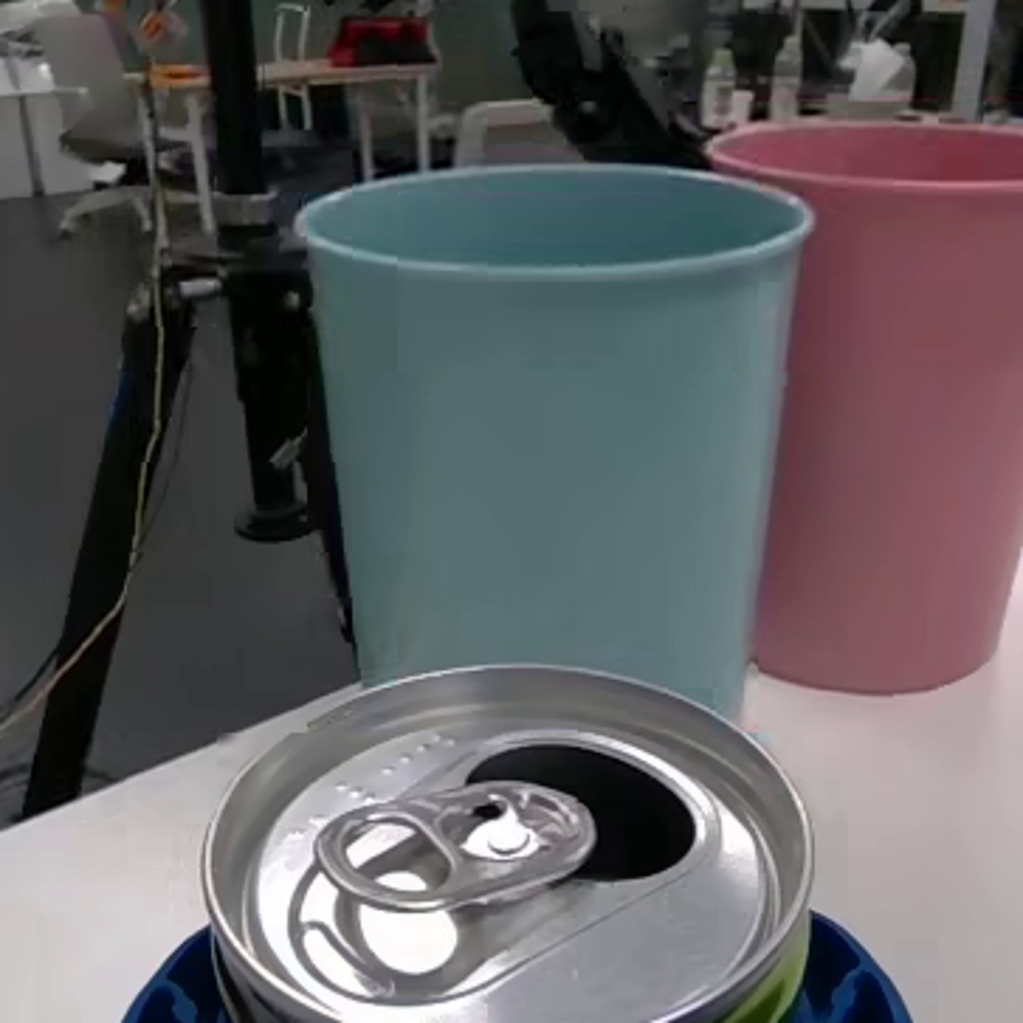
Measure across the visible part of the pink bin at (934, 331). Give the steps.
Physical size ~ 26.3 cm
Opposite edges: (914, 128), (914, 689)
Apparent size = 689 - 128 = 561 px
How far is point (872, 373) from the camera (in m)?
0.421
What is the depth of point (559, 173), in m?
0.425
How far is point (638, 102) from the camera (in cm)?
69.3
